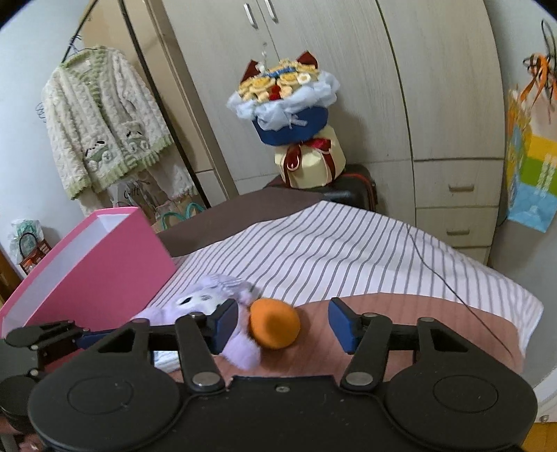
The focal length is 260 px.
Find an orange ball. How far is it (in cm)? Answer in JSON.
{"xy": [273, 321], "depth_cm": 19.6}
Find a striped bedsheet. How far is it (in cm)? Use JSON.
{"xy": [323, 251], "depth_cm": 30.7}
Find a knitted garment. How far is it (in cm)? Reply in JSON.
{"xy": [107, 127], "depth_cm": 83.0}
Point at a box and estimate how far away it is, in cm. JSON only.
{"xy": [109, 267], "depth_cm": 26.4}
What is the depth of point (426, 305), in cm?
20.1
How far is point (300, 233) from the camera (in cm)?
34.3
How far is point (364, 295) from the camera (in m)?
0.232
